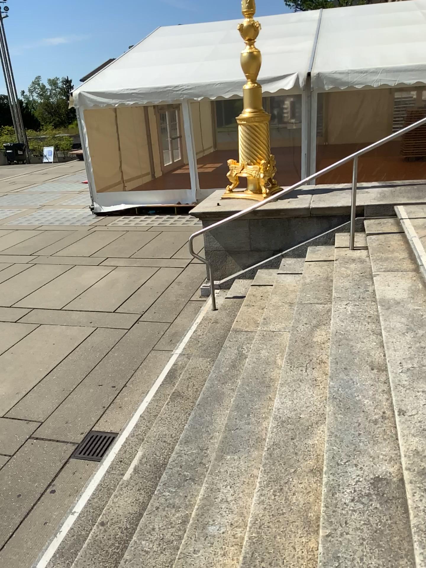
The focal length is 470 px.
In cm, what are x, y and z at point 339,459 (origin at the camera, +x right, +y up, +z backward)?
(57, -81, -209)

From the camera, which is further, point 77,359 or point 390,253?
point 77,359

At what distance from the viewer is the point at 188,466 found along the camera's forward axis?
2738 mm

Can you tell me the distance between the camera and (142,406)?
147 inches

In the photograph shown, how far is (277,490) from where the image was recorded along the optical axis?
2.15m

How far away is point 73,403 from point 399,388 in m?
2.79

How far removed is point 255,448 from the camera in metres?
2.58

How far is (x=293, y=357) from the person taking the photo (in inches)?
130

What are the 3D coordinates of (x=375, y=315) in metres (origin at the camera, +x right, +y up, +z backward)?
(1.11, -0.25, -3.21)

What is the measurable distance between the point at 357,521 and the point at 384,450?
0.42m

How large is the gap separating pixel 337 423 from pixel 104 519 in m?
1.41

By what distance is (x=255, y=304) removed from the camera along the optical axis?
16.0 ft

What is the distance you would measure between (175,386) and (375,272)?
191 centimetres

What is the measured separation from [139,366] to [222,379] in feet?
3.80

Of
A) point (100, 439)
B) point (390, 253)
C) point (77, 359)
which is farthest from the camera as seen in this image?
point (77, 359)

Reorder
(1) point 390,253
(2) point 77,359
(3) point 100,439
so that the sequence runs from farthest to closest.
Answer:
(2) point 77,359
(1) point 390,253
(3) point 100,439

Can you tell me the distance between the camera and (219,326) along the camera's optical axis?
471 cm

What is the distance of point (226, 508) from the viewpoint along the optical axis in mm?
2236

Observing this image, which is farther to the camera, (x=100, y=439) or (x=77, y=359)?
(x=77, y=359)

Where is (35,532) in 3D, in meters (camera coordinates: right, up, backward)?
(-1.05, -1.52, -2.81)

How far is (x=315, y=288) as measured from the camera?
4.43 meters

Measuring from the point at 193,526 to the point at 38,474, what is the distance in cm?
161
